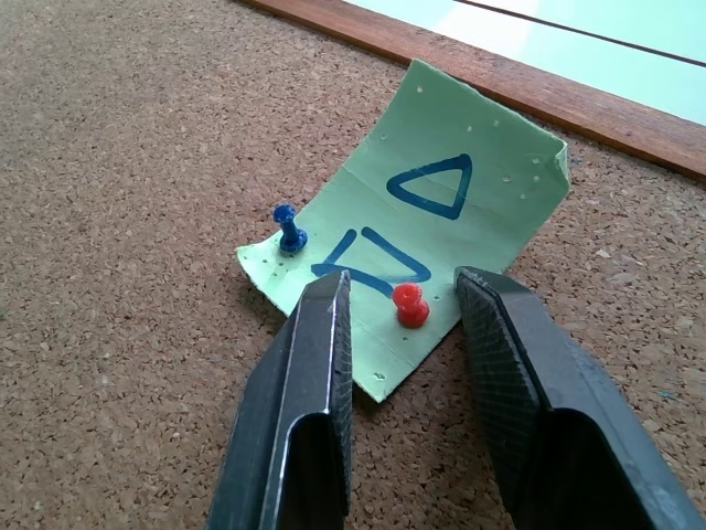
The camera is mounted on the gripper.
The depth of the surface at (382, 258) is 0.113 m.
The depth of the red pushpin at (410, 306) is 0.099 m.
The depth of the surface at (675, 219) is 0.109 m.
The depth of the surface at (594, 136) is 0.125 m.
